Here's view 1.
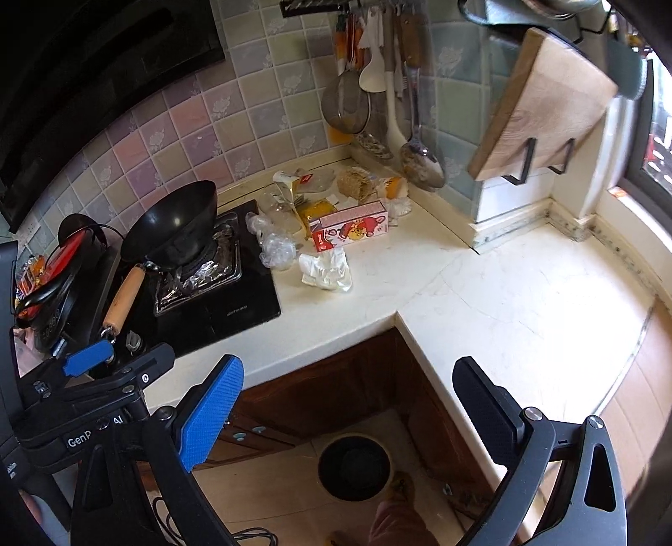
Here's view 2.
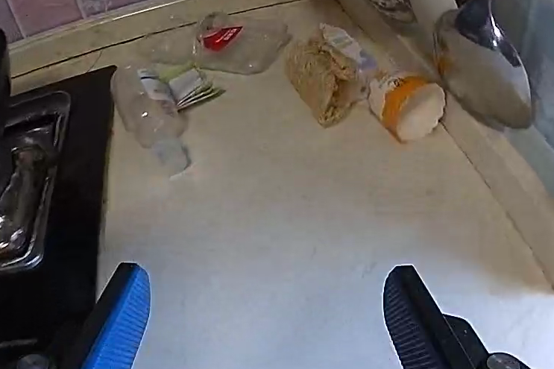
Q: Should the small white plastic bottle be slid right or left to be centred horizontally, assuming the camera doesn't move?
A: right
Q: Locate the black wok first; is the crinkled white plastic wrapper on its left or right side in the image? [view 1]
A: right
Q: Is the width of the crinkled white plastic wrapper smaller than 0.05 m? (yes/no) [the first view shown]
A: no
